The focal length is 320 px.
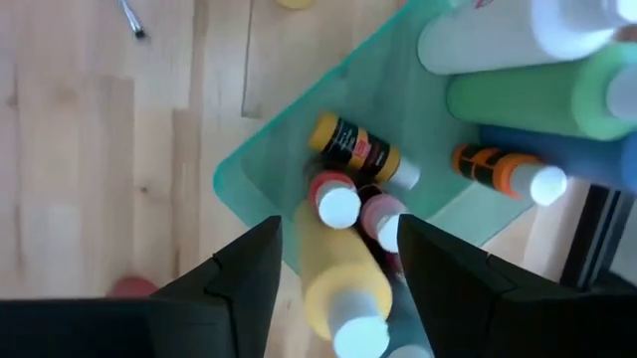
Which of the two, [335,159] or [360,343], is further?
[335,159]

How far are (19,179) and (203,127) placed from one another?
161 millimetres

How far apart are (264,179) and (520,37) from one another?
0.213 metres

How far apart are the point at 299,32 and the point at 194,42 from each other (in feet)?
0.282

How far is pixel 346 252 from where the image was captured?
0.606 ft

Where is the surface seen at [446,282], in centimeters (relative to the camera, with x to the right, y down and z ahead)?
(3.1, 2.5, 7.7)

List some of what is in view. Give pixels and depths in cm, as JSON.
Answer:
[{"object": "tall yellow bottle", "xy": [338, 268], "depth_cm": 17.2}]

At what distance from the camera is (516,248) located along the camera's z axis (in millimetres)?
342

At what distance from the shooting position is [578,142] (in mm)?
200

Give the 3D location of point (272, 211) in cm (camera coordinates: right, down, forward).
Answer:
(-4.1, 3.2, 30.2)

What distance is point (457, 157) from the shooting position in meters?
0.299

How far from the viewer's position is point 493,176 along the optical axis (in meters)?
0.248

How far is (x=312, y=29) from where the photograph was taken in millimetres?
270

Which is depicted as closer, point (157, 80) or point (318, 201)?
point (318, 201)

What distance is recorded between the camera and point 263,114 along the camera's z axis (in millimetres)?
282

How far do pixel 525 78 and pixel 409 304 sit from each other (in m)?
0.158

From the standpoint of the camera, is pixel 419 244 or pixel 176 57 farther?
pixel 176 57

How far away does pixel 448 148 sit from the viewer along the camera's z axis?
1.008 feet
